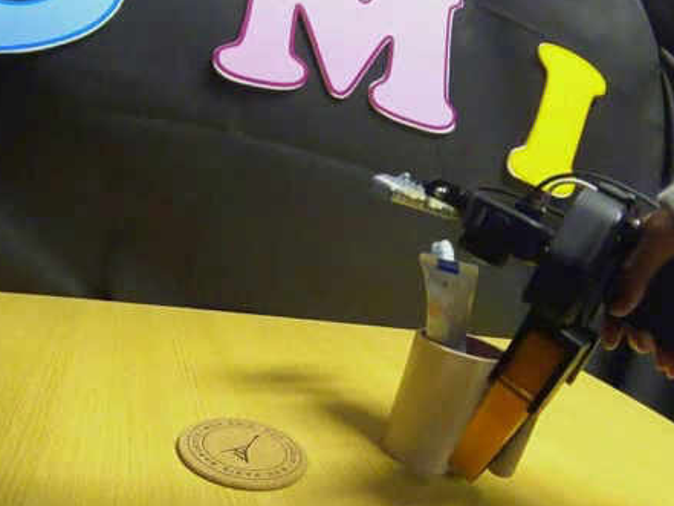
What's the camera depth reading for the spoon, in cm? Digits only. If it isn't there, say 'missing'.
missing
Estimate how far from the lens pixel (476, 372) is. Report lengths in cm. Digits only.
33.9
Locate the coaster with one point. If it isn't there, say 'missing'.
(242, 453)
